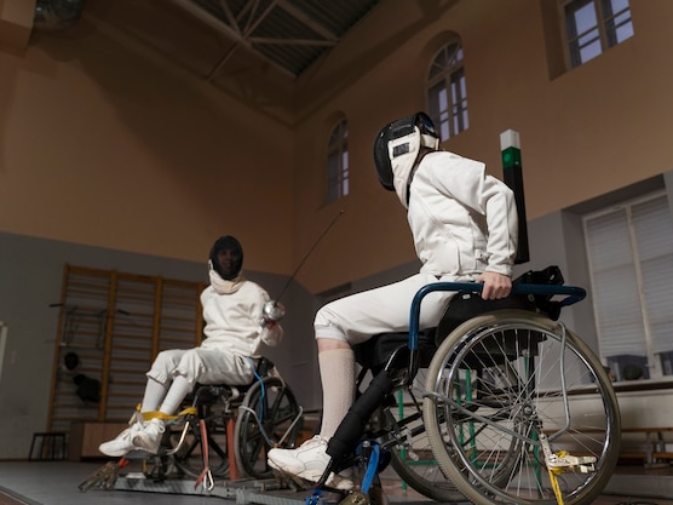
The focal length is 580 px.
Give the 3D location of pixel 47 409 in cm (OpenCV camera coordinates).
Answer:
(-315, 172, 630)

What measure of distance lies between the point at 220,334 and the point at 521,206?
159 cm

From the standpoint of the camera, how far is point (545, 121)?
209 inches

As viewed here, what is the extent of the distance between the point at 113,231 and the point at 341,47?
411 centimetres

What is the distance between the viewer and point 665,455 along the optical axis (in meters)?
3.69

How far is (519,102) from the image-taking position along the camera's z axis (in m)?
5.57

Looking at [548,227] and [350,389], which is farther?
[548,227]

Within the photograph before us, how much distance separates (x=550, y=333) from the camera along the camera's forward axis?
5.15 ft

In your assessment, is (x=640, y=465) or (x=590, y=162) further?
(x=590, y=162)

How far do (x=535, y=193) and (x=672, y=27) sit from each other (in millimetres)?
1636

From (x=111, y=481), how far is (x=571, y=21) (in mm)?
5523

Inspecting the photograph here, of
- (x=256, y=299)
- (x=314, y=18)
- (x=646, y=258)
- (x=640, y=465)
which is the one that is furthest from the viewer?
(x=314, y=18)

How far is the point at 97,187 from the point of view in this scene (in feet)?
23.6

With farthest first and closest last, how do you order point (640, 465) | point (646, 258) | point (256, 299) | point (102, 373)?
point (102, 373) → point (646, 258) → point (640, 465) → point (256, 299)

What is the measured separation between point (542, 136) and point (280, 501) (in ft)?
14.5

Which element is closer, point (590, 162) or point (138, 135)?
point (590, 162)

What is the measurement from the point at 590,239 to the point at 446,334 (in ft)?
13.3

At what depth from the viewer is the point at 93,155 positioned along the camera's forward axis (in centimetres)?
725

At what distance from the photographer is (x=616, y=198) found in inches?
189

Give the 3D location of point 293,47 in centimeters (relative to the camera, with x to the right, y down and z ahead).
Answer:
(-65, -311, 879)

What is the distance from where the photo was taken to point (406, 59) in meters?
7.19

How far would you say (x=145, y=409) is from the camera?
2590mm

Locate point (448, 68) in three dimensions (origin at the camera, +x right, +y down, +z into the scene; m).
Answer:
(1.30, -2.13, 6.72)
